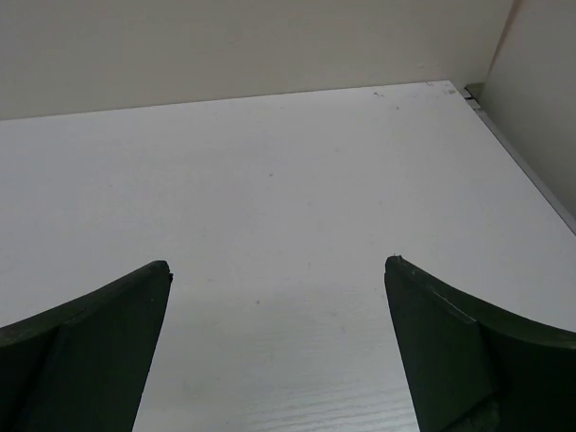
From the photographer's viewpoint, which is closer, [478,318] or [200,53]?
[478,318]

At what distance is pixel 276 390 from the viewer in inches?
9.69

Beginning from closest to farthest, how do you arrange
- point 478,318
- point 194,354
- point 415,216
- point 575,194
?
point 478,318, point 194,354, point 415,216, point 575,194

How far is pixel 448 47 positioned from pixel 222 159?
33.6cm

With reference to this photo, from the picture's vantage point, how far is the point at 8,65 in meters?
0.461

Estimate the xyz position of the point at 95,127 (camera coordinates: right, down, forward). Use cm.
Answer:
(-25.1, -11.6, 48.6)

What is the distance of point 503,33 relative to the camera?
48.0 cm

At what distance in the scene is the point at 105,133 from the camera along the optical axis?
47.4 cm

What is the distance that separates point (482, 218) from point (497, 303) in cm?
9.2

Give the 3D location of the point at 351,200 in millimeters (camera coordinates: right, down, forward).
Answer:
(63, -15, 369)

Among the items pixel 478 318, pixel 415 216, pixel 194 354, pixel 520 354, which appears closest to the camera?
pixel 520 354

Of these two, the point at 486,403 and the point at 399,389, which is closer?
the point at 486,403

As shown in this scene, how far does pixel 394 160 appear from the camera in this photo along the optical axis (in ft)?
1.347

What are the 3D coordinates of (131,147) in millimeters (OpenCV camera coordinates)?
(-188, -82, 450)

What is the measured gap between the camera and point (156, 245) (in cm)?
34.0

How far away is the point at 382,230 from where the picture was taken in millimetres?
341

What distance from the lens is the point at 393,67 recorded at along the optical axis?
0.506 metres

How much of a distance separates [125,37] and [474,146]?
432 millimetres

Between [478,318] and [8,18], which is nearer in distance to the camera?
[478,318]

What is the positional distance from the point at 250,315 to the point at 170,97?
0.352 meters

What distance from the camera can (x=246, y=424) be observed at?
23.2 cm

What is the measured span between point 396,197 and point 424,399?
0.924 ft

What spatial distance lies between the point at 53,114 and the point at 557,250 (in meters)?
0.612
